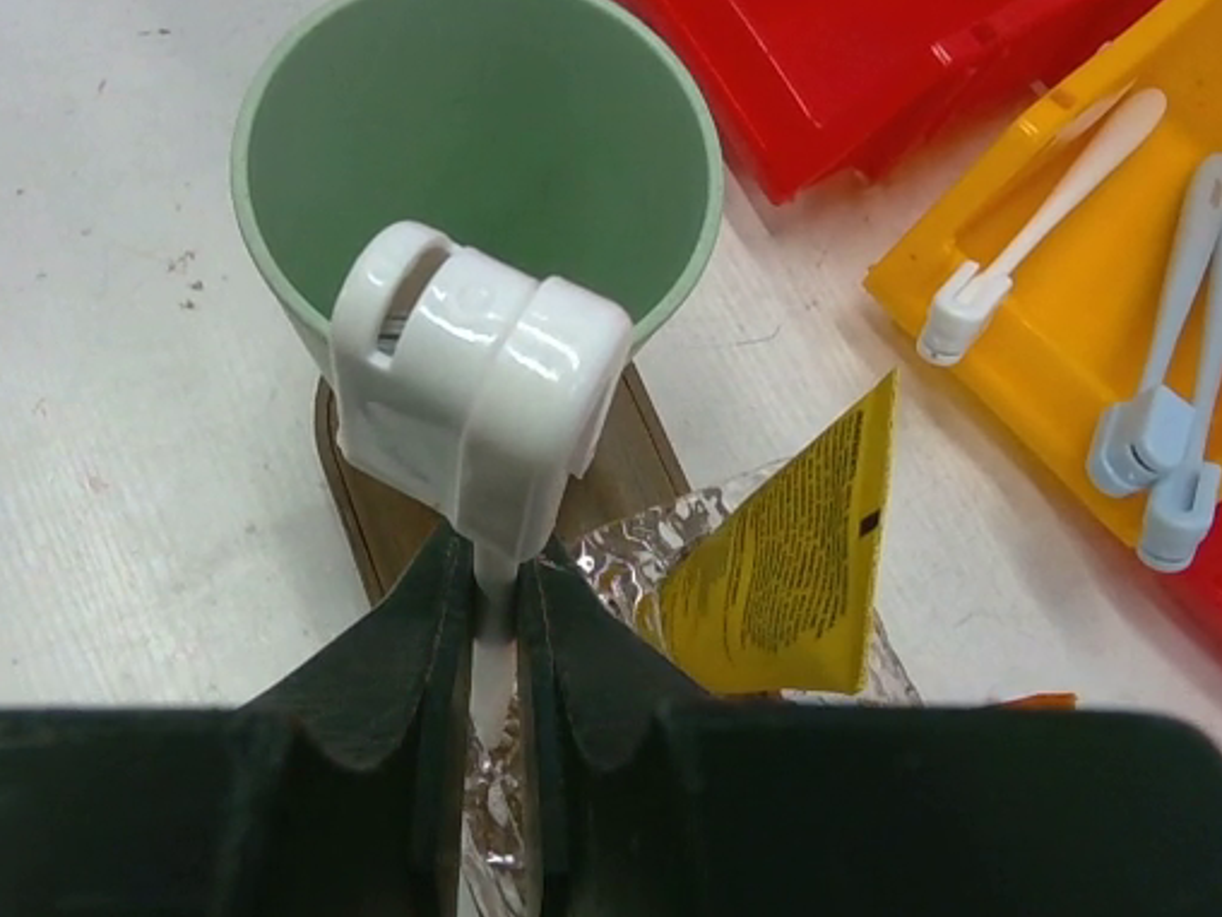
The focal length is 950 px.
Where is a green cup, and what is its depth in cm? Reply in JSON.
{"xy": [494, 104], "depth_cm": 20.7}
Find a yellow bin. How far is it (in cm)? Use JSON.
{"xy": [1059, 355], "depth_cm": 28.8}
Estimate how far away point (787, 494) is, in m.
0.160
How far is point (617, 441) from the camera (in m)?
0.289
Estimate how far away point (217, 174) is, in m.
0.338
